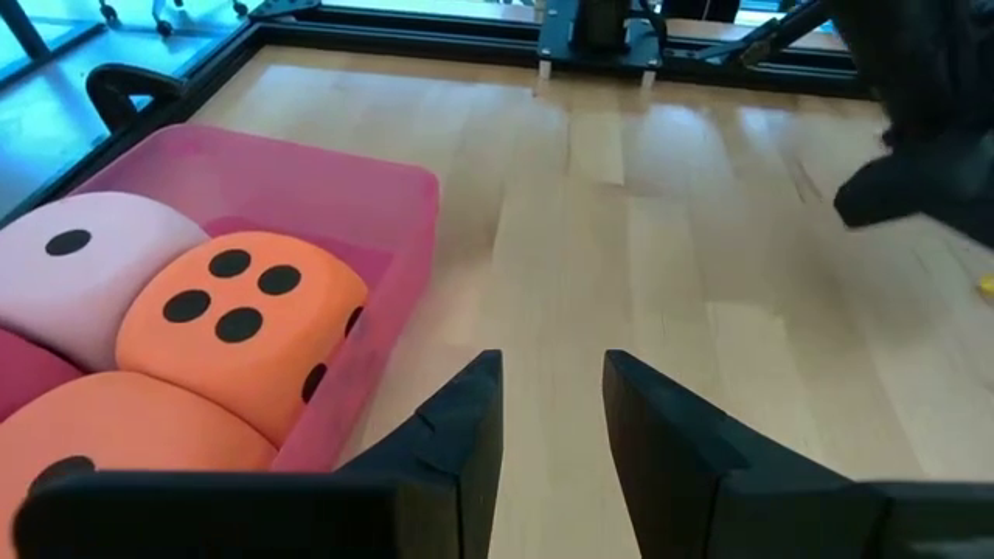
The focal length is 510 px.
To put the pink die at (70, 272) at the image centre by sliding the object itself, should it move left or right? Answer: right
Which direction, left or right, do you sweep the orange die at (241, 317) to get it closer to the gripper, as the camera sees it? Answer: right
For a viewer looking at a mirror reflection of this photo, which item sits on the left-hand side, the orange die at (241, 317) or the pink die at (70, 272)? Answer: the orange die
